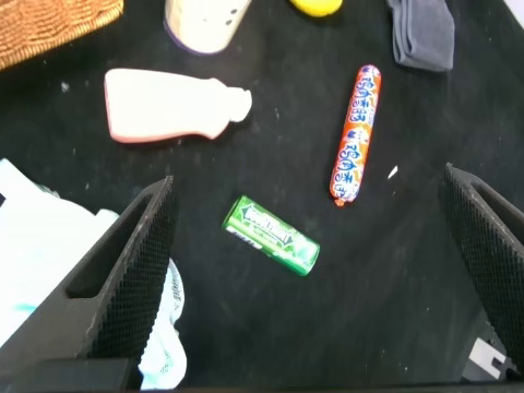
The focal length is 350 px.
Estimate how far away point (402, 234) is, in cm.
37.0
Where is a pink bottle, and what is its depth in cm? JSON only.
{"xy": [167, 105], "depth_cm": 26.4}
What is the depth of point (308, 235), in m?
0.317
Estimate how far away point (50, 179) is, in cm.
23.9
